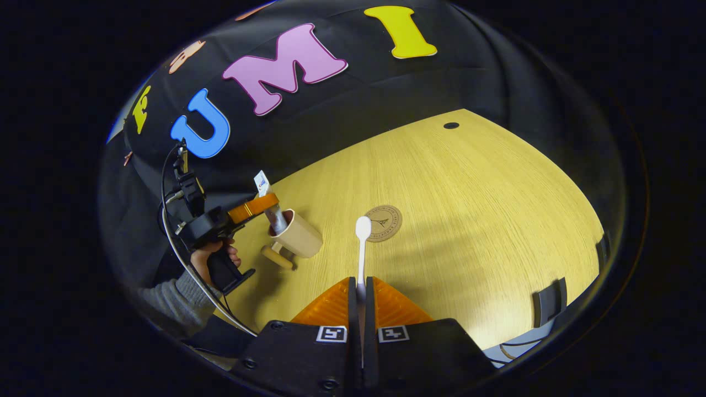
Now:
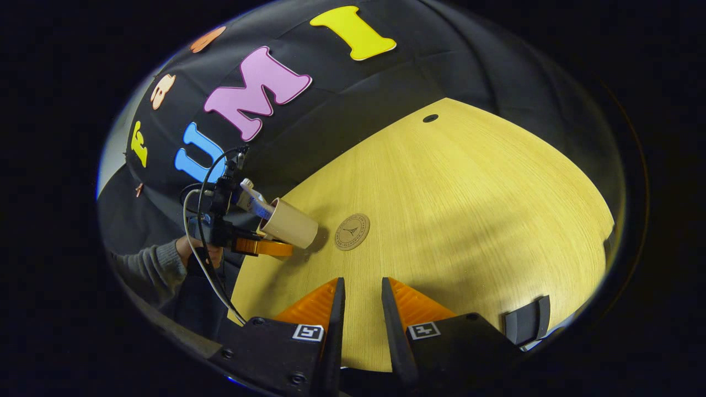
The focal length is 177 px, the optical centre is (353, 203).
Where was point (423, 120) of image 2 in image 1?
[444, 126]
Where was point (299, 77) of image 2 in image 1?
[336, 60]
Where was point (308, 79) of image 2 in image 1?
[343, 64]
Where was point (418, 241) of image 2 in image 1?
[457, 232]
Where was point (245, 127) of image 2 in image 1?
[261, 100]
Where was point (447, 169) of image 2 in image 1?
[475, 173]
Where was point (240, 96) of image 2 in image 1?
[267, 68]
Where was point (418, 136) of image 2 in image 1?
[442, 140]
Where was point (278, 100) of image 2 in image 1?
[306, 79]
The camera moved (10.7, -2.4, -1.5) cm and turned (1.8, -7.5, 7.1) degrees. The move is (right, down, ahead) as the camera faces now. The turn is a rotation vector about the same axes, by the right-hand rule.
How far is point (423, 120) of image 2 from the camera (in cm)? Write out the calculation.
In image 1: (444, 126)
Lens distortion: too large to triangulate
Depth ≈ 45.8 cm
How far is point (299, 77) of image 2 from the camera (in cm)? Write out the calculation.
In image 1: (336, 60)
Lens distortion: too large to triangulate
Depth ≈ 41.4 cm
